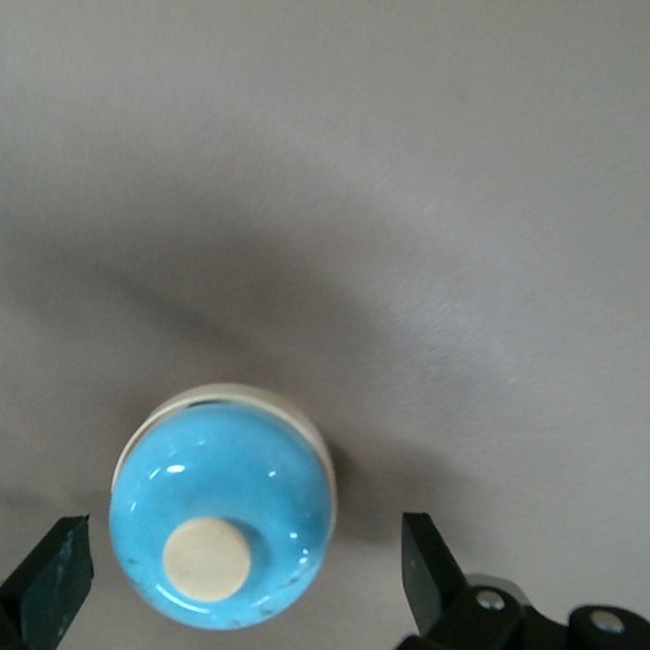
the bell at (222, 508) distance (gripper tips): 4.2 cm
